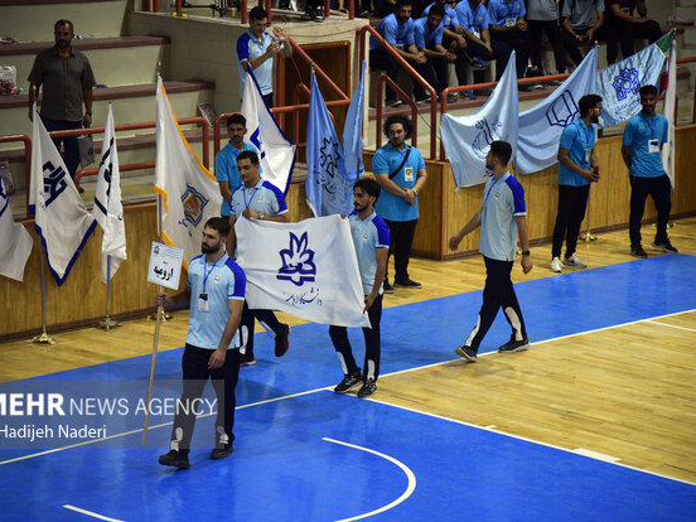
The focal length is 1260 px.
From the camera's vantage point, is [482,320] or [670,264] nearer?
[482,320]

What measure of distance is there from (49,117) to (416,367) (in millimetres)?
5515

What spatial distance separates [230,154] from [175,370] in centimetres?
245

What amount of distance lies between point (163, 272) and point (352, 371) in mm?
2542

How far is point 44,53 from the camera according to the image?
14.6m

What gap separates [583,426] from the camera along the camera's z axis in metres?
10.7

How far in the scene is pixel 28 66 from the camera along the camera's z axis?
17.3 meters

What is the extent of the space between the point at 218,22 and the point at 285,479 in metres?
10.1

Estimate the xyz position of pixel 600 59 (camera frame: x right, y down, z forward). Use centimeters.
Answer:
(509, -405, 2552)

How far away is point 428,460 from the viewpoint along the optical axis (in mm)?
9913

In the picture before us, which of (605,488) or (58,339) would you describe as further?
(58,339)

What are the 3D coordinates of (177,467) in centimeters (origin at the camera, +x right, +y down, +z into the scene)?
(-130, 157, 963)

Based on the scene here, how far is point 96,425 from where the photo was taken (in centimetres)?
1079

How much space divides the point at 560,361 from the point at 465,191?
510 cm

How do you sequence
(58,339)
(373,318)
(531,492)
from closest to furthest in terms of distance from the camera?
(531,492)
(373,318)
(58,339)

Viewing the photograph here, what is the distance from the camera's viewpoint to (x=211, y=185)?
1424 centimetres

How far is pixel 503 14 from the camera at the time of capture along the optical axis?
73.1ft

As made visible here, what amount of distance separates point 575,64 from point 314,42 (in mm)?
7327

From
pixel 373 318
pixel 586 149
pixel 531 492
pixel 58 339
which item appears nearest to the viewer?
pixel 531 492

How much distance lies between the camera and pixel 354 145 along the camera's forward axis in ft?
49.8

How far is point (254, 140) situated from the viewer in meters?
14.7

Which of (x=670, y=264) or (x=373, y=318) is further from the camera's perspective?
(x=670, y=264)

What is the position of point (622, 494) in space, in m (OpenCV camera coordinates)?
(2.00, 1.70, 9.23)
